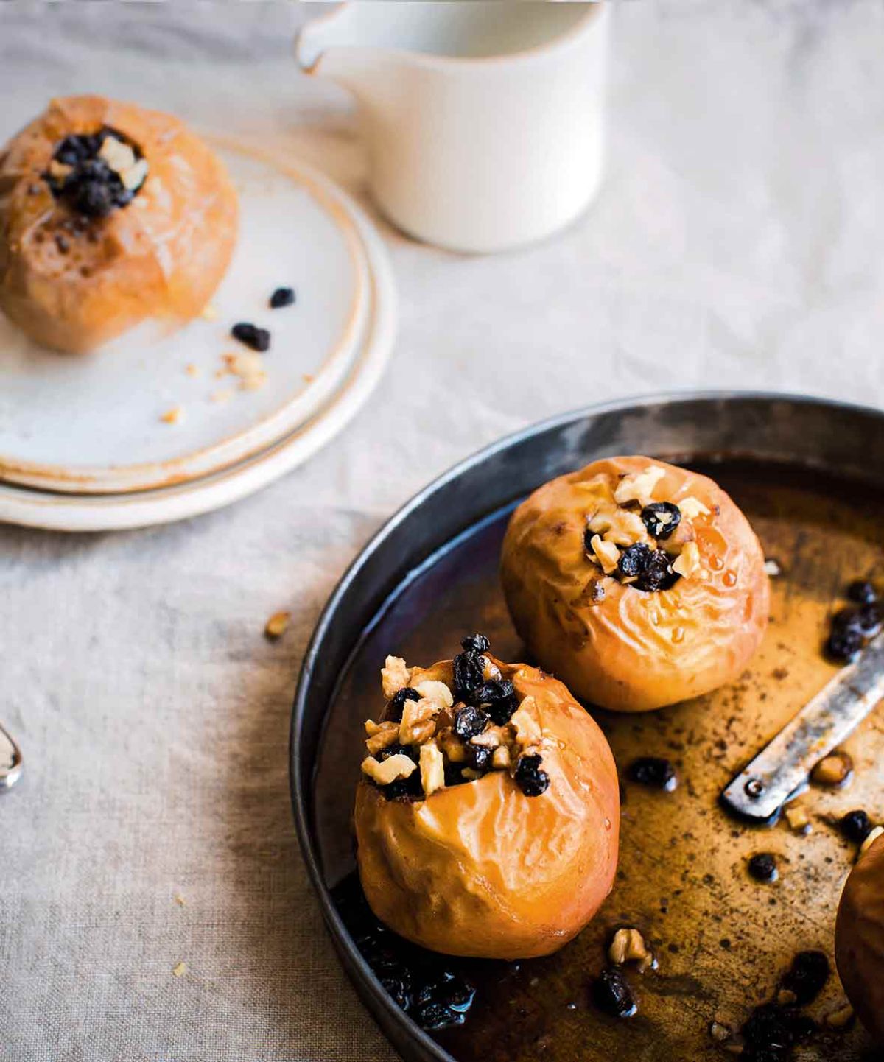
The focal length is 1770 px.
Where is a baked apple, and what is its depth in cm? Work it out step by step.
Position in the image: (485, 807)
Edges: (463, 641), (508, 957)
Size in pixels = √((508 - 463)² + (957 - 641)²) = 319 px
Physical size ≈ 8.3 cm
Distance from the camera = focal length × physical size / size in pixels = 1770 × 8.3 / 319 = 46.1 cm
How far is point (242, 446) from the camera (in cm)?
60.8
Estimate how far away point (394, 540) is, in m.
0.554
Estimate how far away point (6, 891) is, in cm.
52.0
